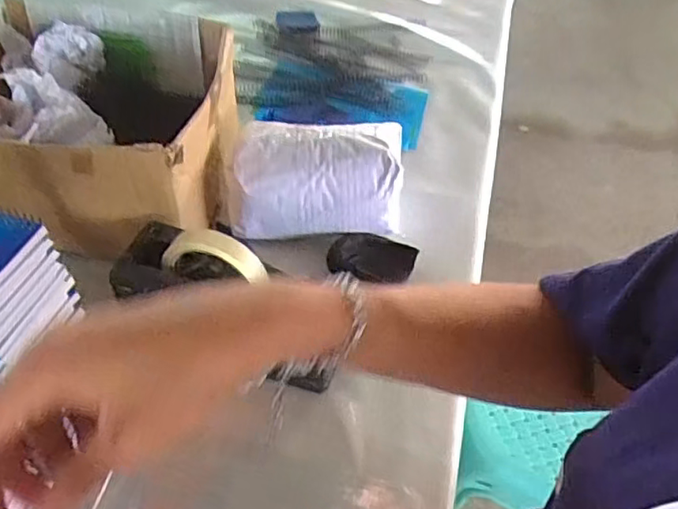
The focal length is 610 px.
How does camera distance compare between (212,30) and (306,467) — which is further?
(212,30)

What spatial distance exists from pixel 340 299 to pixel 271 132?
393 mm

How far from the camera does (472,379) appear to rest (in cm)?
33.5

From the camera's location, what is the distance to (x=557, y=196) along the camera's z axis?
6.061 ft

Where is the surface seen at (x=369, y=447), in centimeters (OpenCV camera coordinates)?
(2.5, 16.0, 50.5)

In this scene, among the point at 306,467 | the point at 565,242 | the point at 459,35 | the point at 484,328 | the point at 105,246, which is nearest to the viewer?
the point at 484,328

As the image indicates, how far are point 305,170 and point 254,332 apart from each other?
0.375 metres

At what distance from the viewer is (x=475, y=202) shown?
29.08 inches

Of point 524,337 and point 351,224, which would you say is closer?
point 524,337

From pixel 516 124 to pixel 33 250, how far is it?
1807 mm

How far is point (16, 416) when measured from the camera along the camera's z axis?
23.3cm

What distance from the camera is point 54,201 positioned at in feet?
1.833

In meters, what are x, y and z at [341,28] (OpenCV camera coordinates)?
(0.004, -0.355, 0.960)

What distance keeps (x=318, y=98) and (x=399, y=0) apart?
335mm

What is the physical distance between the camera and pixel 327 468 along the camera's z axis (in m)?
0.494

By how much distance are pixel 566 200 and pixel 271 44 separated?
1239 mm

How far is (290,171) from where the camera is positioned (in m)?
0.609

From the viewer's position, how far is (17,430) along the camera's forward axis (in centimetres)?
23.4

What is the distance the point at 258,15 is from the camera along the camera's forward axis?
973mm

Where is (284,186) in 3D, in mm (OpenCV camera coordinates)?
(-54, -68, 609)

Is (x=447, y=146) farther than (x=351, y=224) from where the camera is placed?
Yes

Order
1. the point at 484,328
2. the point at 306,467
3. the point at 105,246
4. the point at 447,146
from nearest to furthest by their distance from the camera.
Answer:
the point at 484,328
the point at 306,467
the point at 105,246
the point at 447,146

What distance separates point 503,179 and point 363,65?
3.596 ft
